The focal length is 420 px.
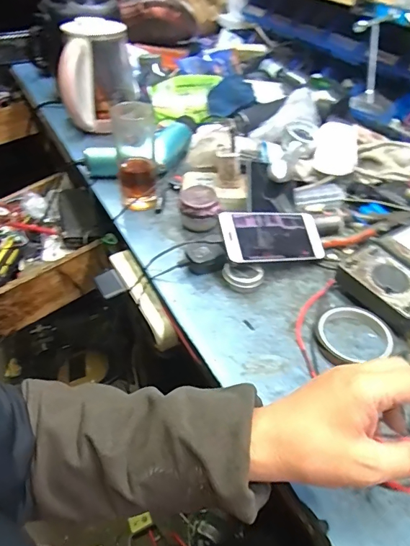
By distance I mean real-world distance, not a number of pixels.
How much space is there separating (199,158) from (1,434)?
55.4cm

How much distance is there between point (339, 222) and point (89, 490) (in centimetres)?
48.8

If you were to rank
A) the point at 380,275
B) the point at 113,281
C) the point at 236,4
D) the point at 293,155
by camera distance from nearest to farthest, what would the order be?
the point at 380,275 < the point at 113,281 < the point at 293,155 < the point at 236,4

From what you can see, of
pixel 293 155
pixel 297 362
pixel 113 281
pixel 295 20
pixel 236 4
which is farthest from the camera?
pixel 236 4

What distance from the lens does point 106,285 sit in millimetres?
607

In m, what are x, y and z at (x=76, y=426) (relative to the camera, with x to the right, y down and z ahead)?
(-0.102, 0.122, 0.331)

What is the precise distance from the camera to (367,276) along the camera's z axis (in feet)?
1.696

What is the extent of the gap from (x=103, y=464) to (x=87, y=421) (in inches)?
1.36

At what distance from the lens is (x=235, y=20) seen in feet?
4.174

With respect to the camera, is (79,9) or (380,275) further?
(79,9)

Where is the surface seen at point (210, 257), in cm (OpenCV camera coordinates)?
(0.7, -2.1, 56.2)

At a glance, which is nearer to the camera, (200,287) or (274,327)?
(274,327)

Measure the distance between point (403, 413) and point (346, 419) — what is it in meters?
0.077

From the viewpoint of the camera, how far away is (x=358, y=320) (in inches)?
20.29

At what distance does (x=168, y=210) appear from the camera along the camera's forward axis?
701 millimetres

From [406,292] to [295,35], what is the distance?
876mm

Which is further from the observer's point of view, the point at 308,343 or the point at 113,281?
the point at 113,281

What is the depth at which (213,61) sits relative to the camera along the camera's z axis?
1.041m

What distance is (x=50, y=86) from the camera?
1211 mm

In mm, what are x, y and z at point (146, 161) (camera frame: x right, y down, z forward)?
(-93, -178, 668)

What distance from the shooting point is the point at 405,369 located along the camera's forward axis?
0.317 metres

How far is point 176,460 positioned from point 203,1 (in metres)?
1.462

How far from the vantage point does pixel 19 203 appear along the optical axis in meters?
0.931
